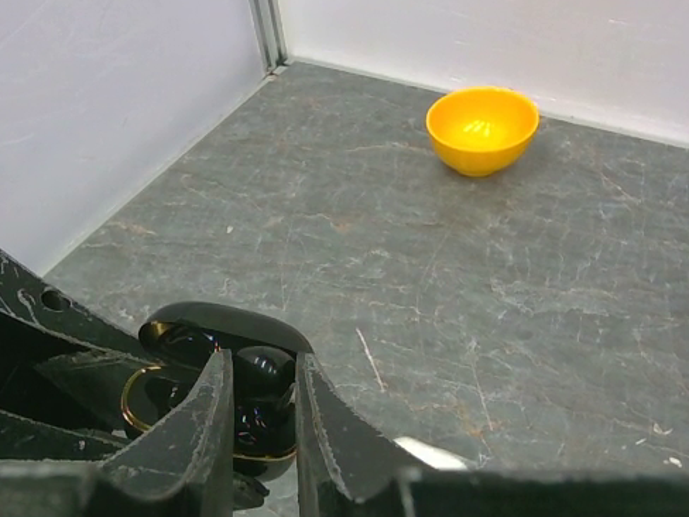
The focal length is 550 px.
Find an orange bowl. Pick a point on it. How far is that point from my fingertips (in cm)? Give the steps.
Where the fingertips would meet: at (266, 368), depth ≈ 14.9 cm
Orange bowl: at (482, 126), depth ≈ 61.0 cm
Forward = object depth − fingertip depth = 61.0 − 14.9 = 46.1 cm
Right of the fingertips ≈ 23.3 cm
Down from the fingertips ≈ -20.3 cm
Distance = √(forward² + right² + down²) = √(46.1² + 23.3² + (-20.3)²) = 55.5 cm
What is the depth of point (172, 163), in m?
0.729
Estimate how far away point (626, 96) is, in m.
0.608
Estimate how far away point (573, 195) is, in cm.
56.2
